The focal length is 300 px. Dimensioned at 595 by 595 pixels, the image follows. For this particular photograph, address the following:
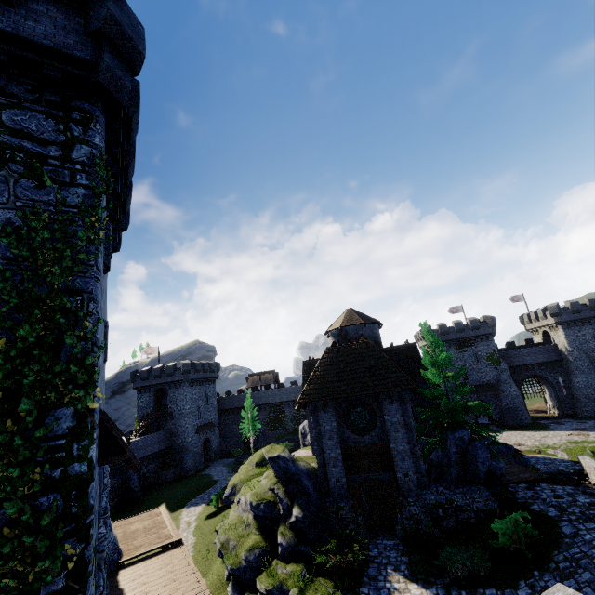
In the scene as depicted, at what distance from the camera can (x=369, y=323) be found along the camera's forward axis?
3133 centimetres

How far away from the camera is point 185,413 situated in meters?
48.8

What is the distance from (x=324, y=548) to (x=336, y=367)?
9025 millimetres

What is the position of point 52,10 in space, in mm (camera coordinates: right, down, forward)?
(-6247, -7313, 7586)

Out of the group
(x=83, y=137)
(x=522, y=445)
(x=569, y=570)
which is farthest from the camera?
(x=522, y=445)

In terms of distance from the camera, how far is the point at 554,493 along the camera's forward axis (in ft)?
48.2

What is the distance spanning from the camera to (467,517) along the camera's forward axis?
14.9 m

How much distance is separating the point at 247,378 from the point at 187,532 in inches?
1454

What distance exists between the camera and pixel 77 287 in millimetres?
6473

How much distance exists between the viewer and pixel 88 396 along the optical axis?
6.03 m

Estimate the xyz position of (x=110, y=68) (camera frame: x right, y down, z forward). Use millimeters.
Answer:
(-4986, -6099, 7918)

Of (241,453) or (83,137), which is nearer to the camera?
(83,137)

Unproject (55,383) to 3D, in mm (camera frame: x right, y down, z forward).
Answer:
(-4709, 1672, 5785)

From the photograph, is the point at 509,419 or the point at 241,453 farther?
the point at 241,453

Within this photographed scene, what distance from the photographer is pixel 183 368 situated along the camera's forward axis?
4962 centimetres

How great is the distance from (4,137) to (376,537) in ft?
71.9

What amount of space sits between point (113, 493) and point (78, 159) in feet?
146

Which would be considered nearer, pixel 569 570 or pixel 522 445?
pixel 569 570

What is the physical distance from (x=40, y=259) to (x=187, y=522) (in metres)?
32.1

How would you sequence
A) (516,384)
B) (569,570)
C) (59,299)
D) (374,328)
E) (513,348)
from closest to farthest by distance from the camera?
(59,299)
(569,570)
(374,328)
(516,384)
(513,348)

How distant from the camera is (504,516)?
47.6 ft

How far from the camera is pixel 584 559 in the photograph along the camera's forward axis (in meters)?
11.0

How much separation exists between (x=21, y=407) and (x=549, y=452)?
43.5 m
